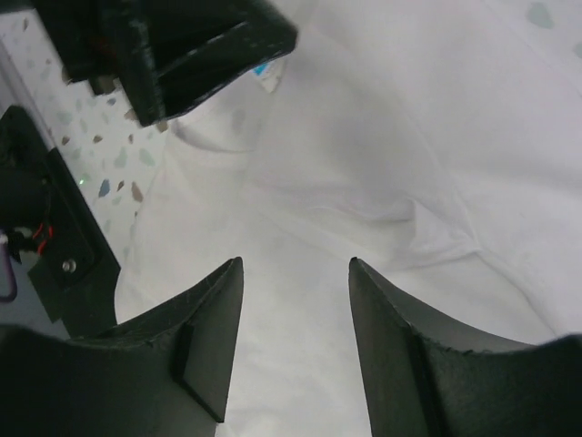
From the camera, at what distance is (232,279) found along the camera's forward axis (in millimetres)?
122

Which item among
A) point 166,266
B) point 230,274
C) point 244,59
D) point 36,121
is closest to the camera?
point 230,274

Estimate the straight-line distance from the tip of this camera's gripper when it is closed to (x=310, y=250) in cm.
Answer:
12.5

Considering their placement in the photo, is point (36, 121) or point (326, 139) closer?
point (326, 139)

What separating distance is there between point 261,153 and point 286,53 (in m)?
0.114

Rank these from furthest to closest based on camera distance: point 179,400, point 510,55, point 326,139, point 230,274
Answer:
point 326,139
point 510,55
point 230,274
point 179,400

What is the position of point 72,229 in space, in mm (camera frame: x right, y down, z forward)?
(-231, 6, 362)

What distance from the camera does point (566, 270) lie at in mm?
210

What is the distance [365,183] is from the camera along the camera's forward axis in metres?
0.252

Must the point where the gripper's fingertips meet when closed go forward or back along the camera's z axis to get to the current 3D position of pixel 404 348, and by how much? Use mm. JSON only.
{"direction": "back", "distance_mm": 77}

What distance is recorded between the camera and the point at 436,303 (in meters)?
0.240

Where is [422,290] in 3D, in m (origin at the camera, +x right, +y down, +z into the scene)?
(0.085, 0.045, 0.244)

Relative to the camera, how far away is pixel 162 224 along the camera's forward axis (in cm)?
32.9

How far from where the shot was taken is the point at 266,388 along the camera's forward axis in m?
0.303

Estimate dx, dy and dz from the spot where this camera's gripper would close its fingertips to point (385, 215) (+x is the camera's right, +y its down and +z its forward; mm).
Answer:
(62, -24, 99)

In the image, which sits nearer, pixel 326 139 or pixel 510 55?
pixel 510 55

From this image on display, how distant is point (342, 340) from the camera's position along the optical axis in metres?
0.271

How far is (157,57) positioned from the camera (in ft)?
0.444

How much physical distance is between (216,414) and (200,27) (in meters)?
0.136

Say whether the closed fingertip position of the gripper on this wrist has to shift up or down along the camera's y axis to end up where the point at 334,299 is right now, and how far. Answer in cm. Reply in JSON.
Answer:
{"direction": "down", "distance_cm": 3.8}

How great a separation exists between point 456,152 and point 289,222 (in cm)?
12.8

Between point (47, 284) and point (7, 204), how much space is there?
0.361 feet

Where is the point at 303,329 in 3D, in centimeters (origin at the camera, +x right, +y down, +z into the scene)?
(0.4, 8.3, 28.3)

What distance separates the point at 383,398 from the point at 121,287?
329 millimetres

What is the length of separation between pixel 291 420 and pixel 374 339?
237 millimetres

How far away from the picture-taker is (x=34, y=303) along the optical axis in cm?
41.2

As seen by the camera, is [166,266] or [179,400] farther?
[166,266]
